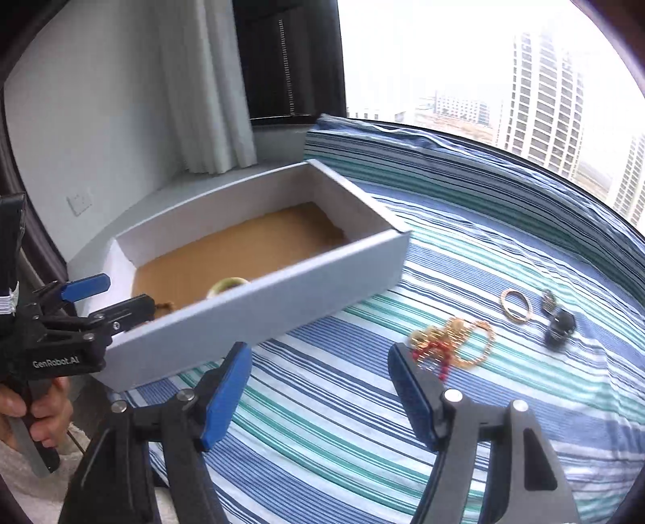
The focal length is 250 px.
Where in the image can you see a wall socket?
[80, 201]

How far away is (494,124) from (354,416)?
79.6 centimetres

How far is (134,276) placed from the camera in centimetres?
43.5

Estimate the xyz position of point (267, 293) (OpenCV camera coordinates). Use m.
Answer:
(-0.056, 0.016, 0.261)

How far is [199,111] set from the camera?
0.622 metres

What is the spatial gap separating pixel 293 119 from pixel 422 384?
938 mm

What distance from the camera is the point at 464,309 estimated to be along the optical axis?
1.062ft

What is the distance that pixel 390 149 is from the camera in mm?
554

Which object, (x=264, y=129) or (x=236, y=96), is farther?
(x=264, y=129)

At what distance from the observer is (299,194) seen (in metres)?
0.534

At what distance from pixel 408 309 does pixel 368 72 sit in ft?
2.393

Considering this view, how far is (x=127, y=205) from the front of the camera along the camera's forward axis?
728mm

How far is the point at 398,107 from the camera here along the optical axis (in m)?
0.605

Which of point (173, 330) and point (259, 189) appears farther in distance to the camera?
point (259, 189)

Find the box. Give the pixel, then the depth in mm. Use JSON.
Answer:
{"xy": [258, 298], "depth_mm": 260}

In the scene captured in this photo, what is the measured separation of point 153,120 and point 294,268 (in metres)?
0.970

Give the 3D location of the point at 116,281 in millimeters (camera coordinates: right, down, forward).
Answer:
(-388, 6, 352)

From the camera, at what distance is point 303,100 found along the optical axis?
0.711 m

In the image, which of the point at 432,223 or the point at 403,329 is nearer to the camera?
the point at 403,329
